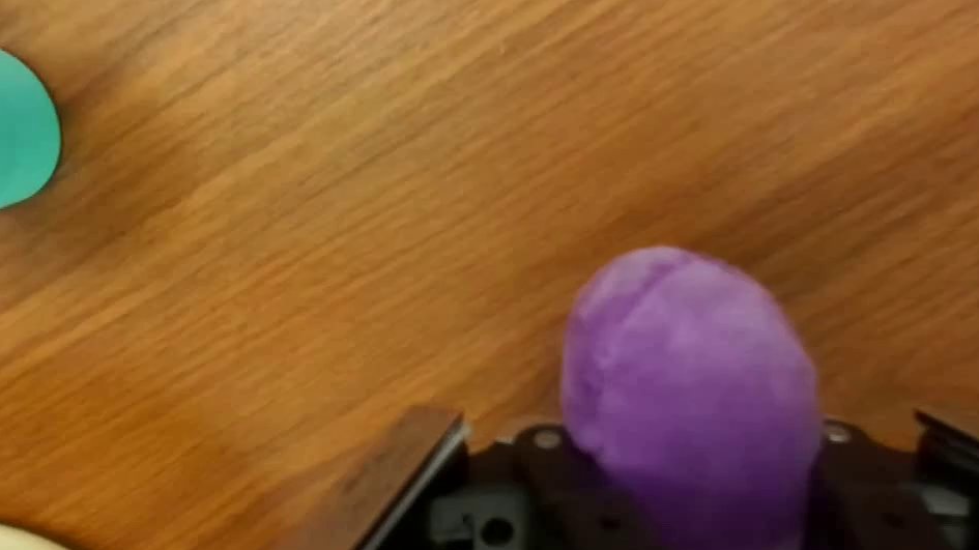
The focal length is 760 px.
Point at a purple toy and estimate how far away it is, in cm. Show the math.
Position in the image: (688, 372)
Edges: (563, 403), (818, 410)
Apparent size = √((818 − 563)² + (410 − 403)²) = 255 px
Real size ≈ 4.2 cm
Depth = focal length × real size / apparent size = 760 × 4.2 / 255 = 12.5 cm
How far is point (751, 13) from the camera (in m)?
0.164
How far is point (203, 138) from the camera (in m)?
0.181
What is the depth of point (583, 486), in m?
0.113
